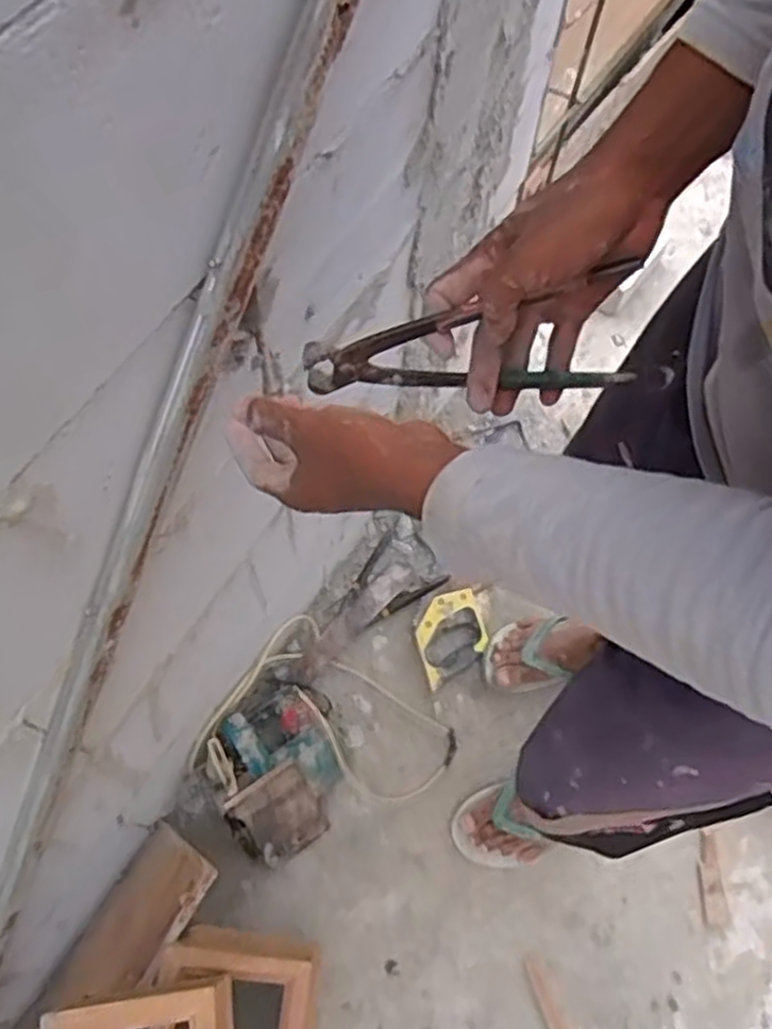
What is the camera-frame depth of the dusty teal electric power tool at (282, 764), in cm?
112.9
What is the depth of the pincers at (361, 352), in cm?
50.3
